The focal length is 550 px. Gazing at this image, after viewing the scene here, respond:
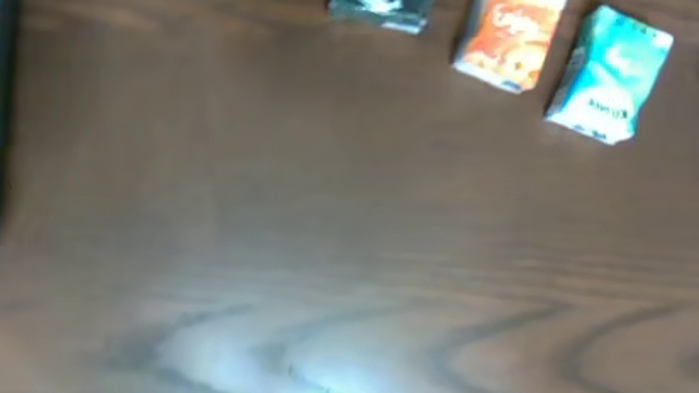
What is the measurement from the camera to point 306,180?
0.371m

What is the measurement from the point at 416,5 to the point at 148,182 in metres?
0.206

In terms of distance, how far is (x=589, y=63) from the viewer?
0.359 metres

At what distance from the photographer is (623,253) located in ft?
1.296

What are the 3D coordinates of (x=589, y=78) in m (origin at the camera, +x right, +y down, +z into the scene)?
(0.150, -0.074, 0.358)

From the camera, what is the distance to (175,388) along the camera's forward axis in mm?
361

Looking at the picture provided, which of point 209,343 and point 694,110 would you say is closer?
point 209,343

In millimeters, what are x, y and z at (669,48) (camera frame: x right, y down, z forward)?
(204, -95, 368)

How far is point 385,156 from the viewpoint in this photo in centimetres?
37.7

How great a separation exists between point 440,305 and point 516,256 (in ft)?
0.208

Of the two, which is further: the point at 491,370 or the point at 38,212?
the point at 491,370

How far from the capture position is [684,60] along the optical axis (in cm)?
40.0

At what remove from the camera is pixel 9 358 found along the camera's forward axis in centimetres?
34.9

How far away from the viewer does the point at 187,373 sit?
0.362m

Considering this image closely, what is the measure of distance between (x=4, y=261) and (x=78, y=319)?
6.1 centimetres

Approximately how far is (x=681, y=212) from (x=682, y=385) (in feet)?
0.413
